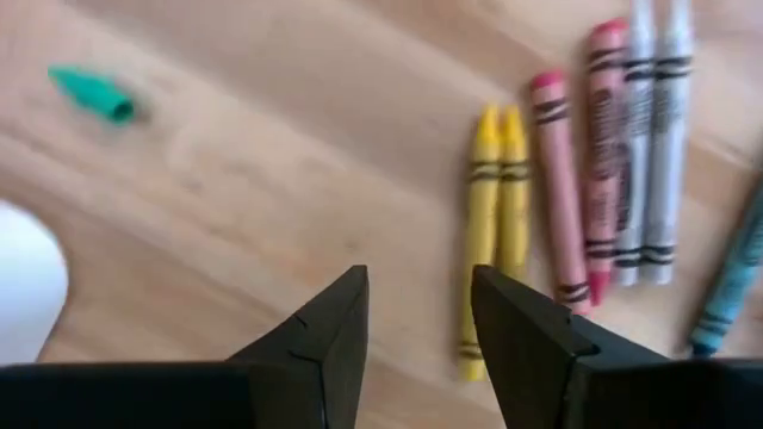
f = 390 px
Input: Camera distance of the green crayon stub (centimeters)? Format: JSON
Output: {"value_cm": 12}
